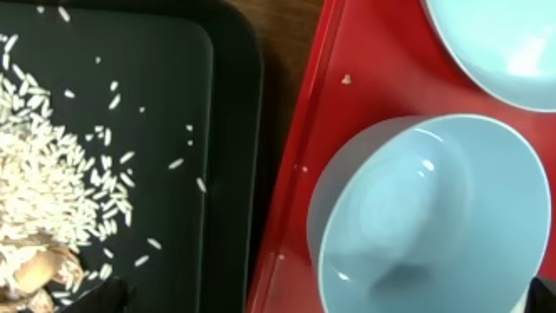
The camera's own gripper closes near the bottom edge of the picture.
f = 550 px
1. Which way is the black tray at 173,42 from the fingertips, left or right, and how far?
Left by 0.065 metres
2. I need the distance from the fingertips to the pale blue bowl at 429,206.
0.193 metres
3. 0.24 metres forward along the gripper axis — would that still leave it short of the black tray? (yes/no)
No
